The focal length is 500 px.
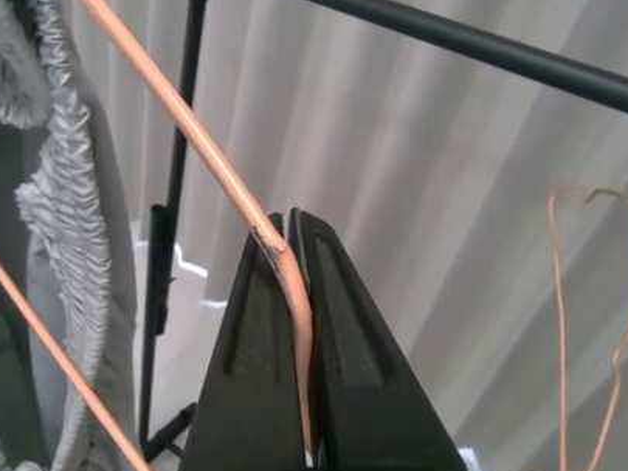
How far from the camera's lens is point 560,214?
1.096m

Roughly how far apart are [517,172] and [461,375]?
564mm

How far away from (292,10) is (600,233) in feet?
2.694

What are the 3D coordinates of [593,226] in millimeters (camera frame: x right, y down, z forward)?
(541, -17, 1059)

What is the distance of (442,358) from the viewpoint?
1.385 m

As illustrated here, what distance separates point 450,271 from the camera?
4.147 ft

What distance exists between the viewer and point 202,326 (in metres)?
1.588

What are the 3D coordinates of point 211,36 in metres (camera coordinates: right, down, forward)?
(-0.275, -0.535, 1.318)

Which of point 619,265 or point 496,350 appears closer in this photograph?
point 619,265

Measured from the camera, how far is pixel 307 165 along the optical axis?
1.361 meters

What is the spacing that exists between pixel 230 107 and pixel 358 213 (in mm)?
468

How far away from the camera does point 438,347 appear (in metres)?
1.377

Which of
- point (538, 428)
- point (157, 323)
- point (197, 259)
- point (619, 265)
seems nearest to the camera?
point (157, 323)

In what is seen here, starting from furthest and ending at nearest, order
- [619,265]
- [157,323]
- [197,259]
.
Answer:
[197,259] > [619,265] > [157,323]

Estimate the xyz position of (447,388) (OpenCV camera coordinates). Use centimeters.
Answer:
(35.5, 41.3, 140.8)

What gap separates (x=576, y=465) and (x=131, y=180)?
1.523 m

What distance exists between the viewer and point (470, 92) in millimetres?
1092

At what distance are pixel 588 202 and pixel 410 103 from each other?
40.7cm

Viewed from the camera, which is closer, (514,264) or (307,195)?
(514,264)

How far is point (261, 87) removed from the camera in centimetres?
131.8

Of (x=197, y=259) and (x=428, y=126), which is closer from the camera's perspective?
(x=428, y=126)

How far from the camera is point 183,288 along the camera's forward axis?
1.701 meters

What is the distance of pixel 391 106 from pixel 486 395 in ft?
2.461
